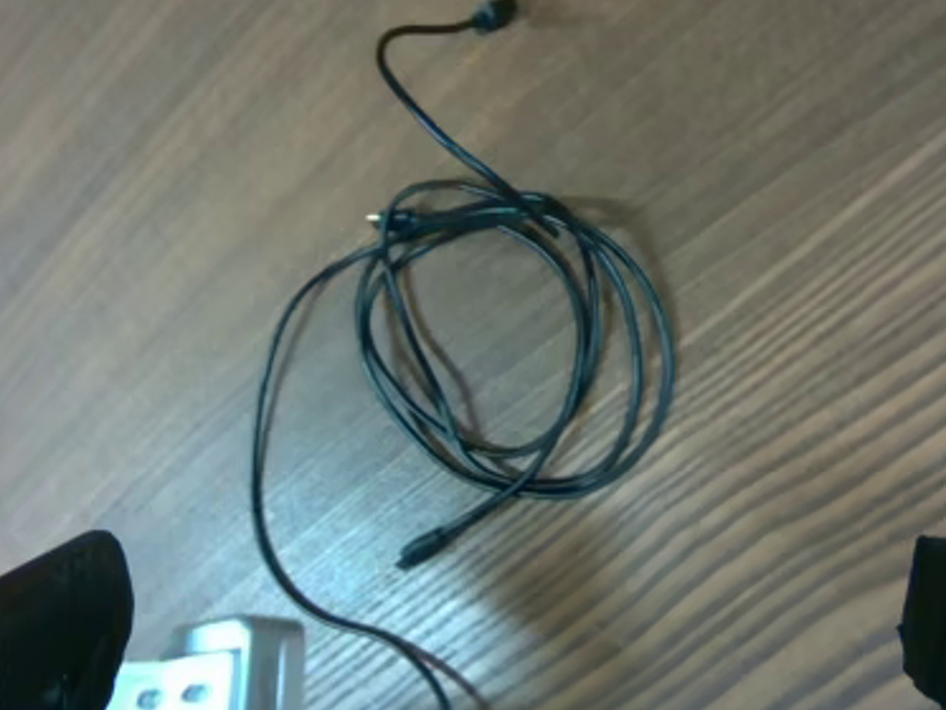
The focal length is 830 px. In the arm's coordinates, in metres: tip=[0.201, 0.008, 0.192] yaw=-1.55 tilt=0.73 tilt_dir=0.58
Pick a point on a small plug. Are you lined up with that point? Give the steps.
Small plug: at (495, 13)
Spot straight below the gripper: (790, 474)
Error right in the image ≈ -0.111 m
Error up in the image ≈ 0.188 m
Image right, in the arm's axes = (cos(yaw), sin(yaw)) = (cos(-1.55), sin(-1.55)) = (0.021, -1.000)
Image up, in the arm's axes = (-sin(yaw), cos(yaw)) = (1.000, 0.021)
Move = error right × image right + error up × image up = -0.111 × (0.021, -1.000) + 0.188 × (1.000, 0.021) = (0.186, 0.115) m
New position = tip + move = (0.201, 0.008) + (0.186, 0.115) = (0.387, 0.123) m
Distance to move = √(0.186² + 0.115²) = 0.219 m
Lined up (within 0.02 m)? 0.219 ≥ 0.02, so no
